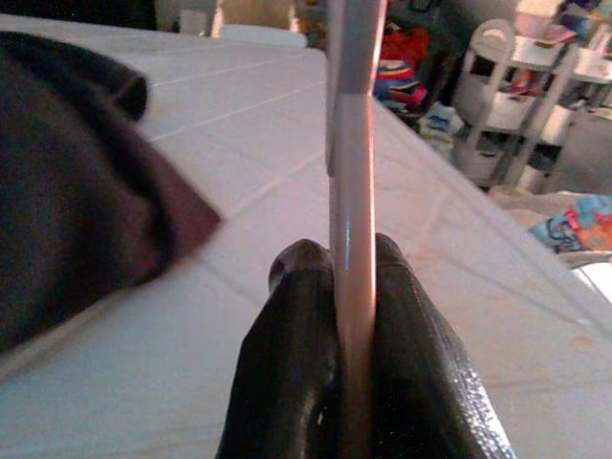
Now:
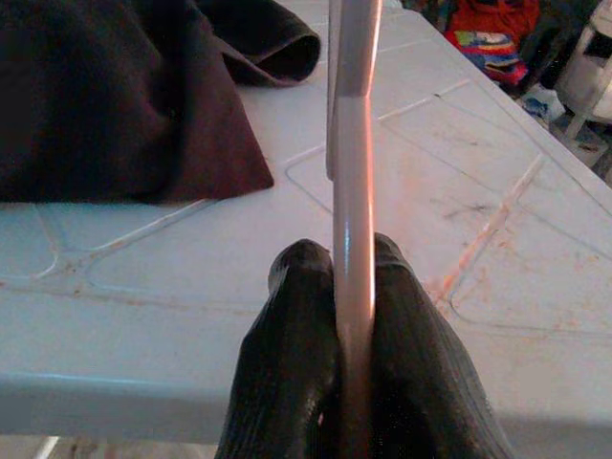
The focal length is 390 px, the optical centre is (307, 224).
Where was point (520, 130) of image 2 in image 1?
[420, 167]
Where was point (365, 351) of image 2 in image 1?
on the gripper
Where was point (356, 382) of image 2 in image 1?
on the gripper
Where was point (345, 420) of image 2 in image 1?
on the gripper
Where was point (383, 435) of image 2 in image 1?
on the gripper
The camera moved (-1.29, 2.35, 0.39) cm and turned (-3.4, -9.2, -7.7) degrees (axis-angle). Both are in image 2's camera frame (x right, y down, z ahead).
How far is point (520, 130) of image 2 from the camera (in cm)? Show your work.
Match in image 1: (420, 167)
Lens distortion: small
Corrected for the turn = (420, 167) rotated by (3.4, 9.2, 7.7) degrees = (502, 160)
Disparity in y = 160 - 130 = 30 px
Pixels from centre = 160 - 224 = -64 px
Depth = (focal length · move down - pixels from centre · move ahead) / disparity = (390 · 2.35 - (-64) · 0.39) / 30 = (916.5 - (-24.96)) / 30 = 941.46 / 30 = 31.4 cm
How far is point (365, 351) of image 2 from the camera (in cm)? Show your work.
Match in image 1: it moves with the camera, so can't triangulate
Estimated depth ≈ 6.3 cm
